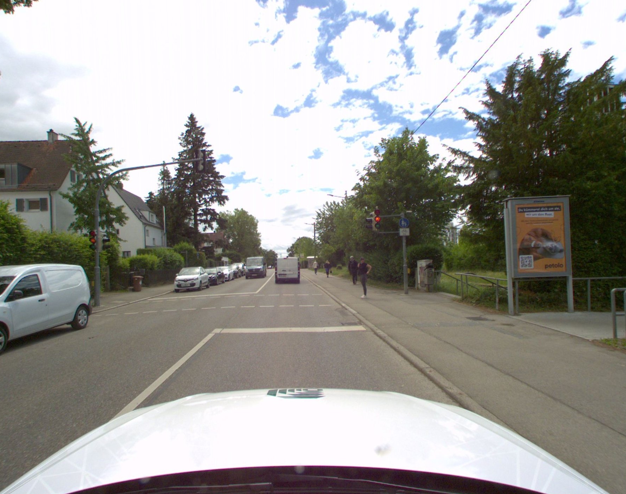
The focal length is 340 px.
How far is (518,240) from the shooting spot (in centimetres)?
899

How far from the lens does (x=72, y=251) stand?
1420 centimetres

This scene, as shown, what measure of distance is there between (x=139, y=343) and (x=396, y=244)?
50.2ft

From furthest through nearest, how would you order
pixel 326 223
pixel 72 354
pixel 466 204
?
pixel 326 223, pixel 466 204, pixel 72 354

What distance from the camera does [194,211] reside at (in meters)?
54.3

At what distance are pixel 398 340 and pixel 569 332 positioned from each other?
3.36 meters

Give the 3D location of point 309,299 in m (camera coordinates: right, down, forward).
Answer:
(-0.21, 2.16, 14.17)

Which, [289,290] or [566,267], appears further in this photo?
[289,290]

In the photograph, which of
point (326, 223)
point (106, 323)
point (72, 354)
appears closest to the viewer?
point (72, 354)

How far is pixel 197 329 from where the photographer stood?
7726mm

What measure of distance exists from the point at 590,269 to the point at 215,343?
9946mm

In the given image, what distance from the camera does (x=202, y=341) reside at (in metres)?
6.49

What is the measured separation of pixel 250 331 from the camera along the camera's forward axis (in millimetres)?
7514

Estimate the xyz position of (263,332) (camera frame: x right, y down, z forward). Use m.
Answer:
(-1.12, 1.87, 7.42)

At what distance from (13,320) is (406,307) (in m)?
9.93

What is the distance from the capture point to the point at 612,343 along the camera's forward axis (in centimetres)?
584

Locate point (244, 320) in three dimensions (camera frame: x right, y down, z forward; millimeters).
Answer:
(-1917, 1975, 9129)

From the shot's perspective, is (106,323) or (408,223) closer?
(106,323)

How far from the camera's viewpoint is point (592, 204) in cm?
918

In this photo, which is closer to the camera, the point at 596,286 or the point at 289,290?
the point at 596,286

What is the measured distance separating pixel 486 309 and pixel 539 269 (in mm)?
1635

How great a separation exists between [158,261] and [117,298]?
1020 centimetres

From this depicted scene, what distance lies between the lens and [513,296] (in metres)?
9.03
